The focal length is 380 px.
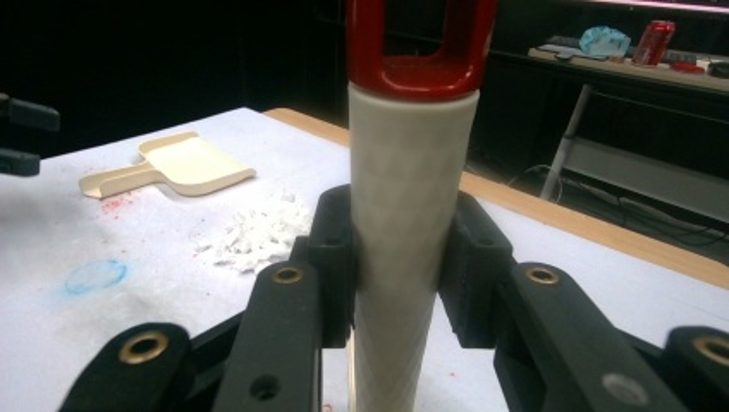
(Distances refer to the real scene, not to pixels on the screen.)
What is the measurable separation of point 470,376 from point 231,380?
0.905ft

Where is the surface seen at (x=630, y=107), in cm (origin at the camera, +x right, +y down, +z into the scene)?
(100.2, -37.1, 139.6)

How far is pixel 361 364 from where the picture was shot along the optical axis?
4.66 inches

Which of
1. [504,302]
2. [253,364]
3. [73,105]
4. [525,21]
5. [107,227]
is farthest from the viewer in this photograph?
[525,21]

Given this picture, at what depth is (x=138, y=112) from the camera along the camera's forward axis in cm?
121.0

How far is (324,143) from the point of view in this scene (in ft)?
2.071

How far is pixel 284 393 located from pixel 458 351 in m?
0.285

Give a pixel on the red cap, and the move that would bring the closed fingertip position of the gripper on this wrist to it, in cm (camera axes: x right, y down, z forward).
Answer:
(418, 47), offset (17.7, -54.6, 115.4)

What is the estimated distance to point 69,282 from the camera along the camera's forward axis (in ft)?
1.102

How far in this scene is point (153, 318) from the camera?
30.9cm

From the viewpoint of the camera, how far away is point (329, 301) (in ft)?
0.263

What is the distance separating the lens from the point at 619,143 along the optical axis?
4.809 feet

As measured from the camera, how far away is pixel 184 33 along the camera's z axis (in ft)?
4.094

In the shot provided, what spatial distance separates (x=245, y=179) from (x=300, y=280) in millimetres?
472

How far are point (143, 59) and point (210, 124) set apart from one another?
71.6 cm

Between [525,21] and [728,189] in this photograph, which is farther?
[525,21]

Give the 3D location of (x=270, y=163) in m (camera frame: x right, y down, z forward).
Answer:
(-0.138, -0.062, 0.555)

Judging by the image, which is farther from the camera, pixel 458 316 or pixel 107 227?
pixel 107 227
